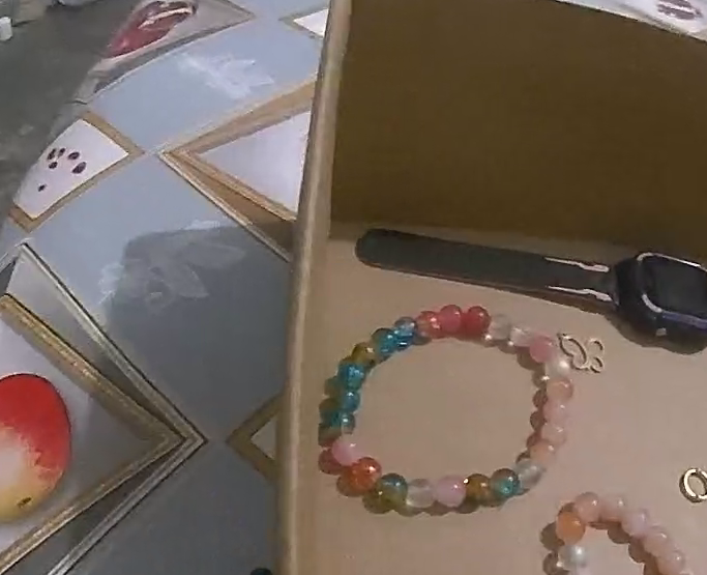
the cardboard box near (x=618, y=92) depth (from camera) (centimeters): 22
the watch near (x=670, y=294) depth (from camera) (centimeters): 25
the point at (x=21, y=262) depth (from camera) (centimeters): 25
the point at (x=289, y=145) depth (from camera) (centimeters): 31
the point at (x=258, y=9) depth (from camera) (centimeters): 40
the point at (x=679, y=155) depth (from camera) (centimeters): 24
